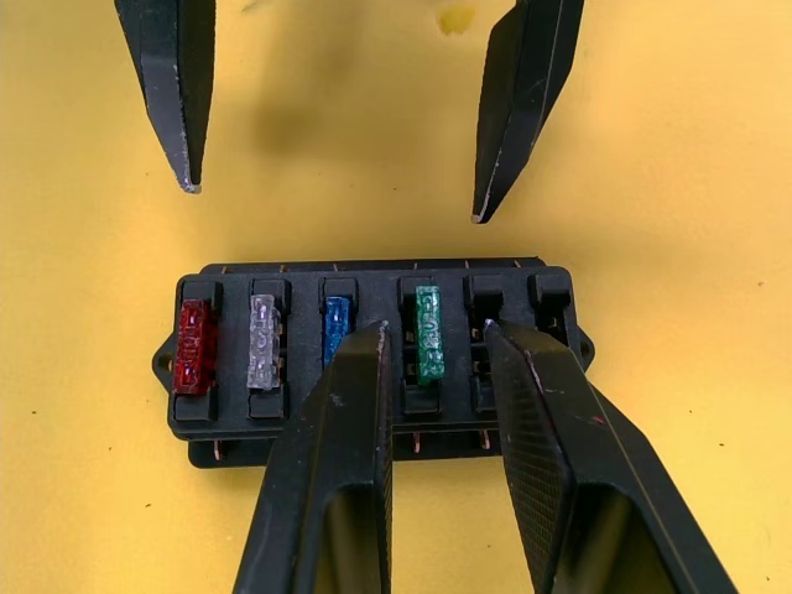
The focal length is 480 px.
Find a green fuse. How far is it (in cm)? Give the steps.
Location: (430, 332)
Opposite edges: (426, 285), (431, 380)
Size in pixels = sqrt((431 - 426)**2 + (380 - 285)**2) = 95 px
Physical size ~ 2.1 cm
Distance from the camera = focal length * physical size / size in pixels = 480 * 2.1 / 95 = 10.6 cm
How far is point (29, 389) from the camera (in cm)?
12.4
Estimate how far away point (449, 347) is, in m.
0.109
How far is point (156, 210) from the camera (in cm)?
13.7
